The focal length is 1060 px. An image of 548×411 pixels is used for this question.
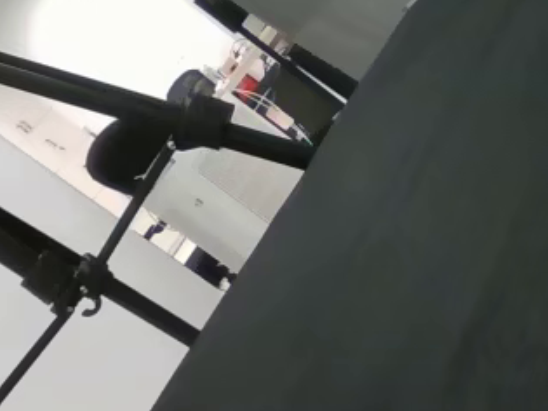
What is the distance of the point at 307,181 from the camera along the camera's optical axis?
653 millimetres

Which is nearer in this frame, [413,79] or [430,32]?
[413,79]

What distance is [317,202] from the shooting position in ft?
1.856

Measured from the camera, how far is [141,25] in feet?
17.063

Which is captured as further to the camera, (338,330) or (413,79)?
(413,79)

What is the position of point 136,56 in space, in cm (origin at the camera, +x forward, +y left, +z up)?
(525.3, 67.6, 73.5)

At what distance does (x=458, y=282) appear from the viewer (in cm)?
28.0

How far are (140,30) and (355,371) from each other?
502.1cm

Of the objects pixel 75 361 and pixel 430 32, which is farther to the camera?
pixel 75 361

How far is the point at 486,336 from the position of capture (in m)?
0.238

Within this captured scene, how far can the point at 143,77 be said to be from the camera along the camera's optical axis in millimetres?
5358

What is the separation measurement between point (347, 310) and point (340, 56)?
204.9cm

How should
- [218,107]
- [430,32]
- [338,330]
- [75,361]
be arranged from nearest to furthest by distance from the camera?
1. [338,330]
2. [430,32]
3. [218,107]
4. [75,361]

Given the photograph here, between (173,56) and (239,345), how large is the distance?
16.532ft

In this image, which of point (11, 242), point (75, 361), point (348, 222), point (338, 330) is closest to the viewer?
point (338, 330)

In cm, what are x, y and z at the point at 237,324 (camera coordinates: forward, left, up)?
(53.5, 1.8, -5.9)

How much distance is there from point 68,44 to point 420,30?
470.4cm

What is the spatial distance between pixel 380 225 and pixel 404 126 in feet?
0.333

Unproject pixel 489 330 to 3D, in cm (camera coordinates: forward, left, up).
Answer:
(24.0, -4.9, -2.8)

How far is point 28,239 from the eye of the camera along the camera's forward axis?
0.857m

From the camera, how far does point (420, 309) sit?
294 millimetres

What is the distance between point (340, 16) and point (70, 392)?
97.8 centimetres

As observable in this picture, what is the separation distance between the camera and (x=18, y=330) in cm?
223.6
